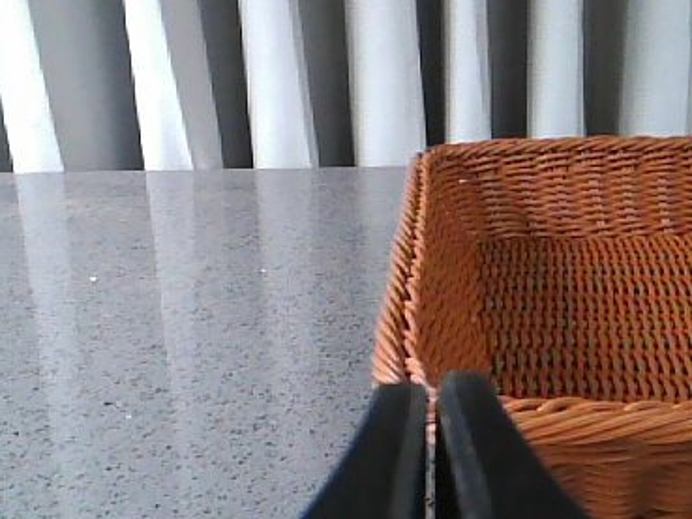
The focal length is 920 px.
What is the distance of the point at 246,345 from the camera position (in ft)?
1.554

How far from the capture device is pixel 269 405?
0.415m

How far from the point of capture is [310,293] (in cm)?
53.0

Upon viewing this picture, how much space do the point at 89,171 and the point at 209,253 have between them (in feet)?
0.858

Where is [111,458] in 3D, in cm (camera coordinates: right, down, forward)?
(-9.3, 7.9, 38.9)

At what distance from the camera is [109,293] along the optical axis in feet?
1.821

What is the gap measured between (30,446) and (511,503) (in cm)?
35.6

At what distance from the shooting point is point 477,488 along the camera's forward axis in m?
0.085

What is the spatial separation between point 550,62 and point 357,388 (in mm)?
422

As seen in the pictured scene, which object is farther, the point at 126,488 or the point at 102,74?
the point at 102,74

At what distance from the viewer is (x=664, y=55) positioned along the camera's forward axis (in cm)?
72.1

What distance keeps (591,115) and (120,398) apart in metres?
0.495

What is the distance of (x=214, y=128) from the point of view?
0.807 m

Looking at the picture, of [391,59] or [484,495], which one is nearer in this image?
[484,495]

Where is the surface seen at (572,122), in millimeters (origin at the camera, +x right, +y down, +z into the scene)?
(190, -115, 755)

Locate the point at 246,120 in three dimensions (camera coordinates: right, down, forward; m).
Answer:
(-0.088, -0.123, 0.824)

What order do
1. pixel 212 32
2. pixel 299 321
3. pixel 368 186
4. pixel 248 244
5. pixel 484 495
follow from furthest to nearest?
pixel 212 32 > pixel 368 186 > pixel 248 244 > pixel 299 321 > pixel 484 495

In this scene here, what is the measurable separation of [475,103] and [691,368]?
41.4cm

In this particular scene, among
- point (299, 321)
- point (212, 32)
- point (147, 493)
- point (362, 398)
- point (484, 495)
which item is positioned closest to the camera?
point (484, 495)

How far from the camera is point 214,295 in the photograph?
1.773 feet

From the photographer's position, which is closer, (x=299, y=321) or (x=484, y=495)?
(x=484, y=495)

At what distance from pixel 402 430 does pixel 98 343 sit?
41.2cm

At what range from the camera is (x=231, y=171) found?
0.793 metres
